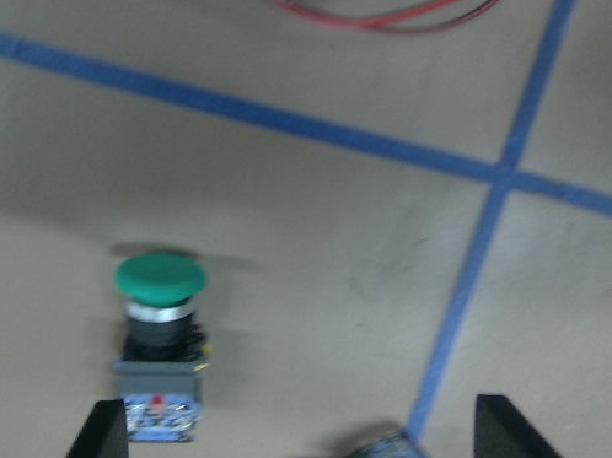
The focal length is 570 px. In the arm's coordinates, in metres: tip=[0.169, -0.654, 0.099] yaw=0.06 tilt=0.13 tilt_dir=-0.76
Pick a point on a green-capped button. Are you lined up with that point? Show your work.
Green-capped button: pixel (159, 280)
Going straight down, the gripper lands at: (258, 281)
Gap right in the picture ≈ -0.043 m
Gap up in the picture ≈ 0.013 m
Picture right, in the arm's axes = (cos(yaw), sin(yaw)) = (cos(0.06), sin(0.06)) = (0.998, 0.060)
Picture up, in the arm's axes = (-sin(yaw), cos(yaw)) = (-0.060, 0.998)
Move = gap right × picture right + gap up × picture up = -0.043 × (0.998, 0.060) + 0.013 × (-0.060, 0.998) = (-0.044, 0.010) m
Goal = tip + move = (0.169, -0.654) + (-0.044, 0.010) = (0.125, -0.644) m
Length of the move = √((-0.044)² + 0.010²) = 0.045 m
Lined up (within 0.02 m)? 0.045 ≥ 0.02, so no
